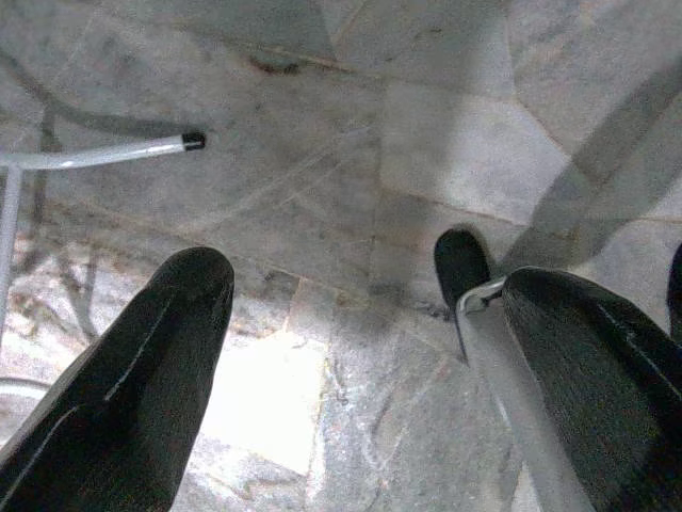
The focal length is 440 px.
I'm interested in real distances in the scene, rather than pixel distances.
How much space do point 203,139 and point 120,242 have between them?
22.4 centimetres

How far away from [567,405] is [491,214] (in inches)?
22.07

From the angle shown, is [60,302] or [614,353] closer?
[614,353]

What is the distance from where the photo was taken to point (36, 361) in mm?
779

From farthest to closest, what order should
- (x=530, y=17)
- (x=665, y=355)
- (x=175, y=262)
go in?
(x=530, y=17), (x=175, y=262), (x=665, y=355)

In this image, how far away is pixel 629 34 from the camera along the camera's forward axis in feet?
1.834

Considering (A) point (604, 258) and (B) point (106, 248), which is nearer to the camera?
(A) point (604, 258)

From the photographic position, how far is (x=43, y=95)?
71.7 centimetres

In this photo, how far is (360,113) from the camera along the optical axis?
0.626 m

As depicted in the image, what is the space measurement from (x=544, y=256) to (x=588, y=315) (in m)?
0.578

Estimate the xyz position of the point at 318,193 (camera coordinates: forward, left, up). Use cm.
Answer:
(64.8, 4.1, 9.2)

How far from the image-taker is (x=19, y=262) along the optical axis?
754 mm

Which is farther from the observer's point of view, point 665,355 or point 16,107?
point 16,107

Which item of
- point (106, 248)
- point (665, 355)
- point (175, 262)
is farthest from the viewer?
point (106, 248)

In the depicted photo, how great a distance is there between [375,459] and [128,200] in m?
0.567

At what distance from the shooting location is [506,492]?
2.062 feet

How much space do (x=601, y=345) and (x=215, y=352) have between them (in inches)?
2.92

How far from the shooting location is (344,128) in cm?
63.2

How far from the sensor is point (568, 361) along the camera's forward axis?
79mm

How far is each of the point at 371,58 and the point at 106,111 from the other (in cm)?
43.4

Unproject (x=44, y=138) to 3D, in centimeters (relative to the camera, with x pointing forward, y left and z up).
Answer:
(72.2, 50.4, 19.6)

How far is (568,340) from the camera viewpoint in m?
0.079

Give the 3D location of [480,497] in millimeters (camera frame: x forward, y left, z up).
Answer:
(637, -198, -356)
